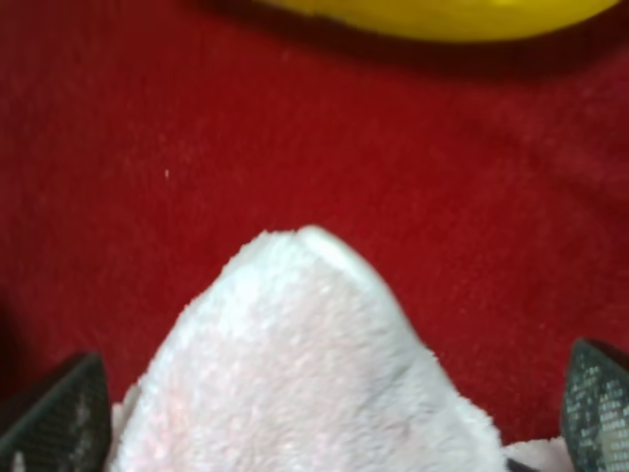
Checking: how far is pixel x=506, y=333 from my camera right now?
7.8 in
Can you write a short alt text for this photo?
A fluffy white cloth on a red surface, with part of a shiny yellow object at the top and dark gripper fingers at the lower corners.
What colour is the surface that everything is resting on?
The surface is deep red.
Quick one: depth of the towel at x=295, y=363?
4.3 in
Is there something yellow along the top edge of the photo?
Yes, there is.
